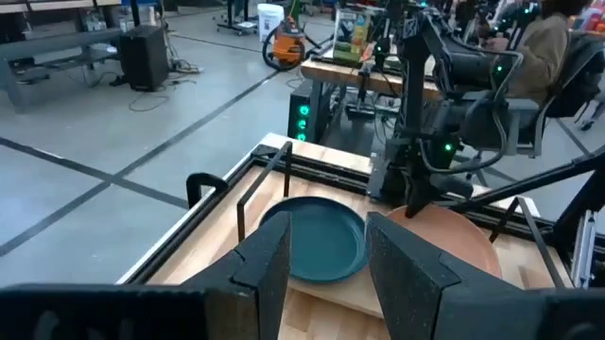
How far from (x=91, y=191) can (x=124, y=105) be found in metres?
1.41

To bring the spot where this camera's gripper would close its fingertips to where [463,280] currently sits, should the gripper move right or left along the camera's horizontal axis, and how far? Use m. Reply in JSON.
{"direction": "right", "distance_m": 0.021}

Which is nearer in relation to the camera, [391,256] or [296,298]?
[391,256]

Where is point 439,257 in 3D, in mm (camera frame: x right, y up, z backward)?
(31, -20, -71)

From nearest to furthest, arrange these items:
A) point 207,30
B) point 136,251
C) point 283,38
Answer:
point 136,251 → point 283,38 → point 207,30

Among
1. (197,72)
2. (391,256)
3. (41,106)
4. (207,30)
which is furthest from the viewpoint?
(207,30)

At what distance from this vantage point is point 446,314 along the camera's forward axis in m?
0.06

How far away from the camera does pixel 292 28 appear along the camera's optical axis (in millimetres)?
4628

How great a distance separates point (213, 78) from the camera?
12.723ft

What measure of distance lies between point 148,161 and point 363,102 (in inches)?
79.39

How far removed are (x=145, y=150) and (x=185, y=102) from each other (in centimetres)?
100.9

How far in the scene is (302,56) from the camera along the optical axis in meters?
4.49

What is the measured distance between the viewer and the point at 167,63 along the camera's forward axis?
3.67 metres

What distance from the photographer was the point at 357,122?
2.91 m

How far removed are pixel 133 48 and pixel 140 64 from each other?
16.3 centimetres

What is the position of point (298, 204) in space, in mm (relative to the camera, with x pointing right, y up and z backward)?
(-12, -60, -581)

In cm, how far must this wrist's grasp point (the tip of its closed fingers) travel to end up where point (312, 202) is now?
48.0

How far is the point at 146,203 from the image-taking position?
1914 millimetres

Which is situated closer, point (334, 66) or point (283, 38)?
point (334, 66)

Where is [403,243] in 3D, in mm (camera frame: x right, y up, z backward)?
(25, -18, -79)

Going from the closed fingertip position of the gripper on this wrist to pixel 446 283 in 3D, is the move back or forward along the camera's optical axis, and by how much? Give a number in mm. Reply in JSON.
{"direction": "back", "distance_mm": 50}

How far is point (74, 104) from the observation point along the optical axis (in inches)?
115.71

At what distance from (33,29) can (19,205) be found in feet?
7.64

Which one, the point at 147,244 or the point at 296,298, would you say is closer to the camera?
the point at 296,298

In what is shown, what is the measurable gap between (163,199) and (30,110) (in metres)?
1.92

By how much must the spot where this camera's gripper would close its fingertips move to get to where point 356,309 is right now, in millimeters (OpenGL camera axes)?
(70, -191, -359)

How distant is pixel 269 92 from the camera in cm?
371.0
